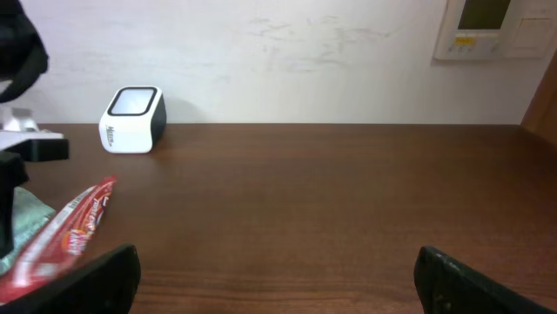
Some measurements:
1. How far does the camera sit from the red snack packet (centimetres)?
28.9 cm
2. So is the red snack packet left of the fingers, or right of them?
Left
